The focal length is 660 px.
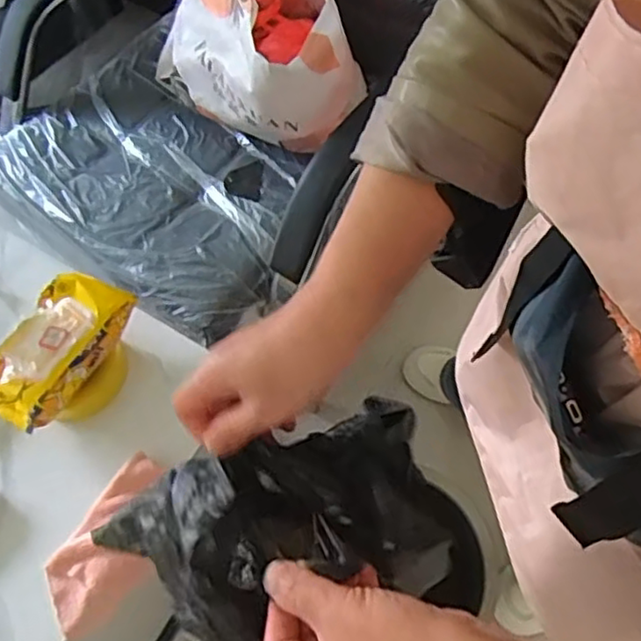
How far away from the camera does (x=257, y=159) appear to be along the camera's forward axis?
1.044 metres

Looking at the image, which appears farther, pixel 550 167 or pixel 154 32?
pixel 154 32

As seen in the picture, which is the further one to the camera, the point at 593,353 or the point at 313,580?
the point at 593,353

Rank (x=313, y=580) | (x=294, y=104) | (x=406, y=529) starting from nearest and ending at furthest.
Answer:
(x=313, y=580) → (x=406, y=529) → (x=294, y=104)

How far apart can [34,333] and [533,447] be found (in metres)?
0.580

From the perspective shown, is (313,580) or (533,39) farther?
(313,580)

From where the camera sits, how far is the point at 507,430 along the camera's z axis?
65.4cm

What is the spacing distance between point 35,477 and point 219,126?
1.833ft

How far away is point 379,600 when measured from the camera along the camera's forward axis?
1.062 ft

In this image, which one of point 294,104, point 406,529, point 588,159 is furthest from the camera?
point 294,104

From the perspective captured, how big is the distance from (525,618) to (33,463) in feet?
2.485

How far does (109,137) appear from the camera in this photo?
3.583ft

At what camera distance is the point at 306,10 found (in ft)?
3.220

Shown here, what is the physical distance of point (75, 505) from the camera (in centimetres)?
84.1

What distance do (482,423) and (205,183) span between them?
0.581m

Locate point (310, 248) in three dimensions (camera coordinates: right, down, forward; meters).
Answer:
(-0.013, -0.101, 0.893)

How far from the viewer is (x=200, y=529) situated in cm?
39.6

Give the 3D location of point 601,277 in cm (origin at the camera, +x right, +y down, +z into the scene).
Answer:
(11.1, -1.8, 25.3)

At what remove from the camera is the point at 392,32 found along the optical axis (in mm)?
973

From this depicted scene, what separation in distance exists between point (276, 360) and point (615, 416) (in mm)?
200

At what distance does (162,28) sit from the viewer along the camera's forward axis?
3.966 feet

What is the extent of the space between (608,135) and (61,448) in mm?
798

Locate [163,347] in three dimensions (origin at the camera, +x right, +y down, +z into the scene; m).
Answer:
(-0.203, 0.029, 0.887)
